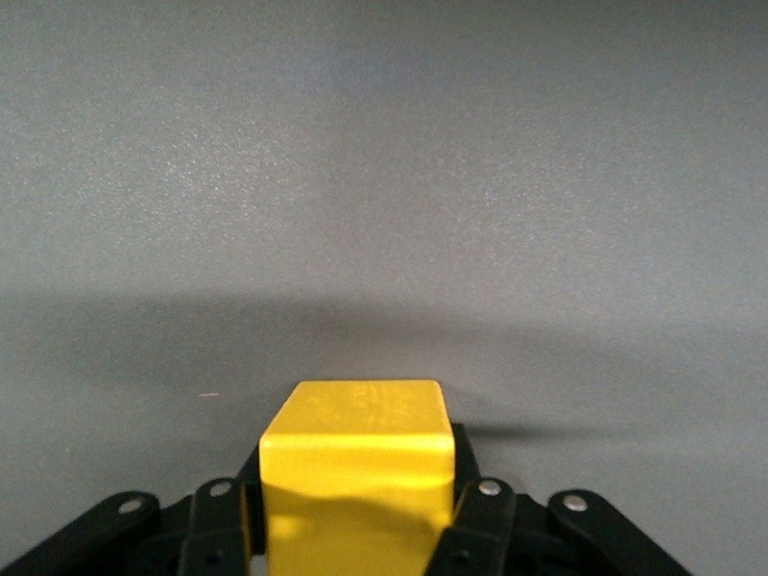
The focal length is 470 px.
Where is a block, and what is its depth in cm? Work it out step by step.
Pixel: (357, 462)
Edges: (261, 477), (455, 477)
Span in the image = 455 - 261 = 194 px
Real span ≈ 4.8 cm
Distance from the camera = focal length * real span / span in the image = 470 * 4.8 / 194 = 11.6 cm
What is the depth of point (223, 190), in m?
0.158
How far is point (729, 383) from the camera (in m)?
0.159
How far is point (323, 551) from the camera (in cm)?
11.6
